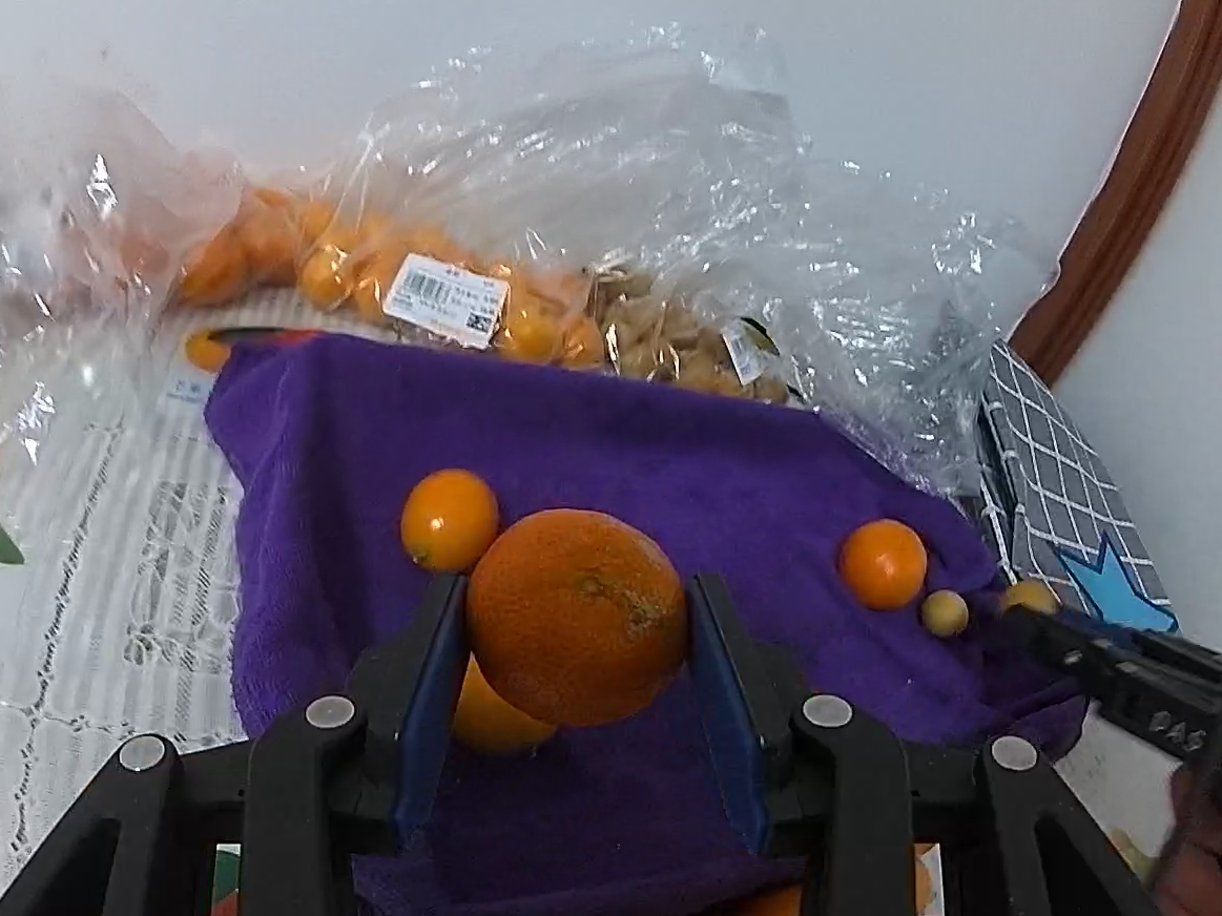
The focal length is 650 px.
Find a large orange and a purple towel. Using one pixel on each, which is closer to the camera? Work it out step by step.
Large orange: at (577, 607), depth ≈ 10.7 cm
Purple towel: at (572, 850), depth ≈ 14.8 cm
Comparison: 10.7 < 14.8
Closer to the camera: large orange
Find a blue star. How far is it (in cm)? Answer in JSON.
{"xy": [1102, 579], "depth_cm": 34.9}
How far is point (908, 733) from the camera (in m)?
0.216
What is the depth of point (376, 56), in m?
0.319
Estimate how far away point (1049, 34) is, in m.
0.379
